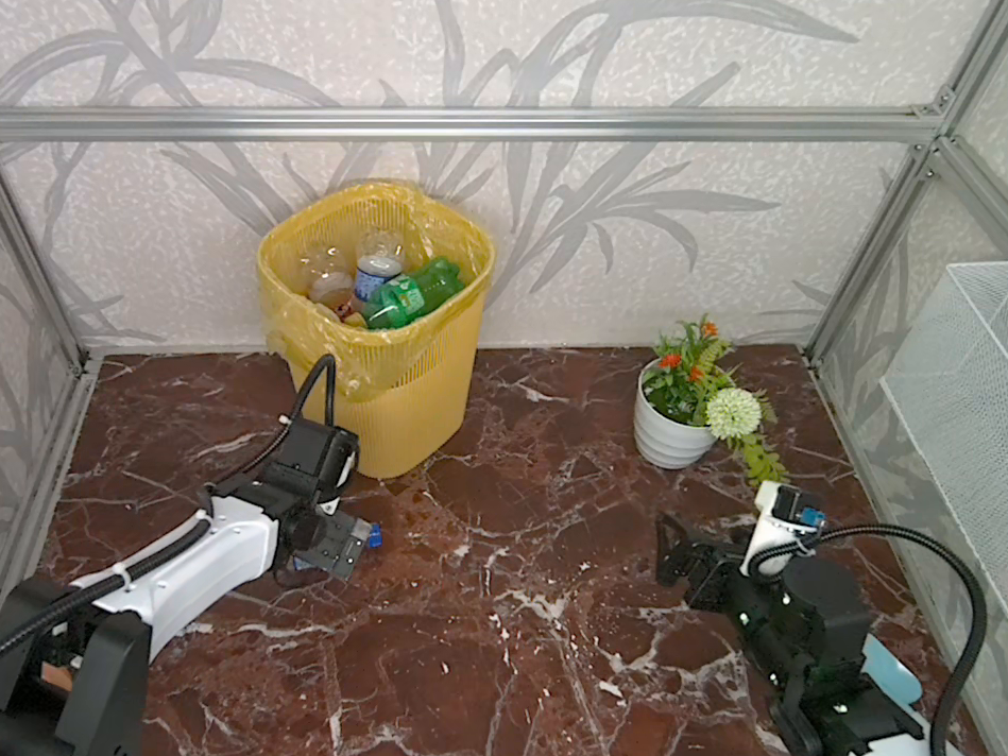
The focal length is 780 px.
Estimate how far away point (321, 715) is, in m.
0.875
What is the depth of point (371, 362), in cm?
87.7
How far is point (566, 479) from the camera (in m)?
1.079
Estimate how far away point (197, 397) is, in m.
1.184
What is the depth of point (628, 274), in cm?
117.1
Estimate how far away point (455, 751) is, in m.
0.851
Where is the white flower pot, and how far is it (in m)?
(671, 443), 1.029 m
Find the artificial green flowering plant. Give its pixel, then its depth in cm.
(692, 382), 99.1 cm
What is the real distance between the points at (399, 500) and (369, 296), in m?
0.276
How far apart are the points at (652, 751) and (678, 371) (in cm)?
46.0
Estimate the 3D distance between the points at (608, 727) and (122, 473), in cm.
71.1
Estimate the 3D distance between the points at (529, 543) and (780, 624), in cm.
39.7
